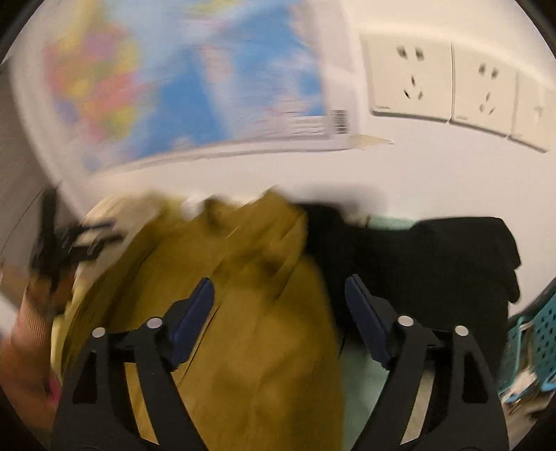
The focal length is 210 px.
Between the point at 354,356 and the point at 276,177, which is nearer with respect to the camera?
the point at 354,356

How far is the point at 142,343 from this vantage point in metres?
0.061

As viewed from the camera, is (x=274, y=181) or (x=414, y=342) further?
(x=274, y=181)

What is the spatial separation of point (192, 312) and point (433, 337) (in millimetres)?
103

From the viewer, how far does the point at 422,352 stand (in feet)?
0.180

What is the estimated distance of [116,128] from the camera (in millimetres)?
353

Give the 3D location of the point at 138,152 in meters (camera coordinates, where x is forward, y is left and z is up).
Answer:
(0.385, 0.311, 0.167)

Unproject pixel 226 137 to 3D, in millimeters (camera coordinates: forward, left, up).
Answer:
(322, 85, 146)

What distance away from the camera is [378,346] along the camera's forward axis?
7.1 centimetres

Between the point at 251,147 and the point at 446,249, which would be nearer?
the point at 446,249

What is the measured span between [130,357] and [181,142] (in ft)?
1.237

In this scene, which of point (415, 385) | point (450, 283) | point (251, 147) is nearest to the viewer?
point (415, 385)

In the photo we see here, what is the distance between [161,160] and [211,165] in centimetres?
12.8

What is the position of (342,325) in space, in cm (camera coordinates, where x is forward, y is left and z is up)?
(21.0, -7.0, -10.7)

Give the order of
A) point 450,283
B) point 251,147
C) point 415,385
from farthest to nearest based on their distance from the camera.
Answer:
point 251,147 → point 450,283 → point 415,385

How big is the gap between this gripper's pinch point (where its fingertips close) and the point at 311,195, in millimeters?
249

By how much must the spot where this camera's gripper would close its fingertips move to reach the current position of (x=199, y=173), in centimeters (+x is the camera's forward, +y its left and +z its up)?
(25.8, 15.1, 14.0)

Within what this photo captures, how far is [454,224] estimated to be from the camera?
20.6cm

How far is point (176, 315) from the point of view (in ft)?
0.266

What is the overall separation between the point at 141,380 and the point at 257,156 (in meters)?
0.332

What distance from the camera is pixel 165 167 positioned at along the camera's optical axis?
1.307 feet

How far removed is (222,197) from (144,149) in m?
0.213

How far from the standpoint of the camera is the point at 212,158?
35.7 centimetres

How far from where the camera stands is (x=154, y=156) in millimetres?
386

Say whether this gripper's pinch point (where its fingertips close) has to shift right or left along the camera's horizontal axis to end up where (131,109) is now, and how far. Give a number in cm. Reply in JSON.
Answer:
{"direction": "left", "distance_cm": 29.9}

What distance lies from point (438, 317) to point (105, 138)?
68.8 centimetres

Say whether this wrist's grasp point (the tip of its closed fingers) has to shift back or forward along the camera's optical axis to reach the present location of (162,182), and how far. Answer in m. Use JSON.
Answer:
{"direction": "forward", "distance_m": 0.297}
